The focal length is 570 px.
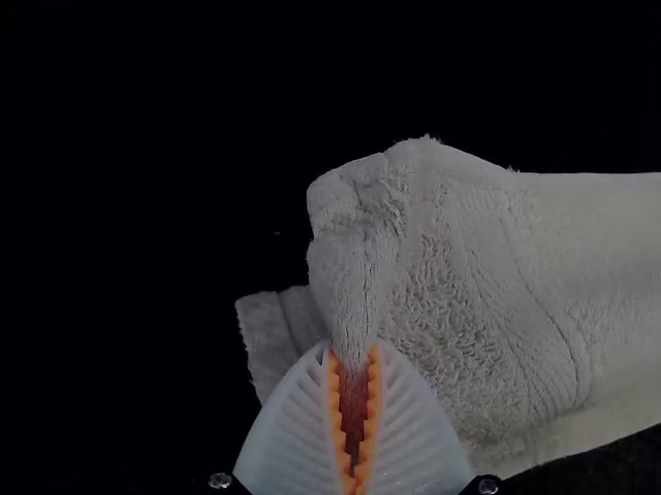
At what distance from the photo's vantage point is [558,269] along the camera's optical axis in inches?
6.33

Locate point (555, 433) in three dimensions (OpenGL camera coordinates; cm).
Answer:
(6.1, -5.5, -16.1)

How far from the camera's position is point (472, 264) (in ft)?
0.510

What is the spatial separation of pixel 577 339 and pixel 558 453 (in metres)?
0.038

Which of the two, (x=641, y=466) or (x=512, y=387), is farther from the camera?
(x=641, y=466)

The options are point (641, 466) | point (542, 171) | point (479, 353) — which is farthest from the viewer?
point (542, 171)

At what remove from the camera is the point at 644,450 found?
203 millimetres

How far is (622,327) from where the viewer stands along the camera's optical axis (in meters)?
0.163

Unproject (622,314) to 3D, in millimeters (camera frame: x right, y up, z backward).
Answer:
(84, -18, -164)

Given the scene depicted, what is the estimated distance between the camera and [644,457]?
0.664ft

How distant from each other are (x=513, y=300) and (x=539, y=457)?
53 mm

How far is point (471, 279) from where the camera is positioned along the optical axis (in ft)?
0.509

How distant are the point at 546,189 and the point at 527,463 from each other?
0.281 ft

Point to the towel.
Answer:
[465,279]

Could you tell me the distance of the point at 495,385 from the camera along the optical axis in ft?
0.507

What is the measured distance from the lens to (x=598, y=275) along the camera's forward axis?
16.3 centimetres

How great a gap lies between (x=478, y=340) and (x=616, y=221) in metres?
0.067

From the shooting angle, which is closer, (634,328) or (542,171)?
(634,328)
